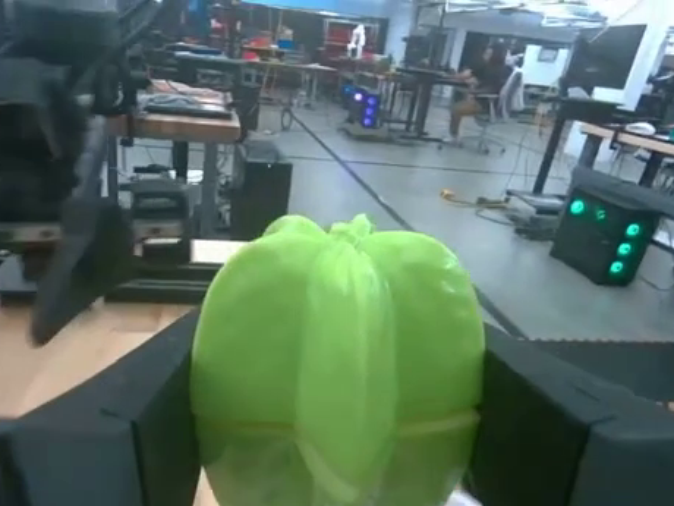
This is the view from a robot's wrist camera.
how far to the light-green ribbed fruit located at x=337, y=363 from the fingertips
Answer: 3.6 cm.
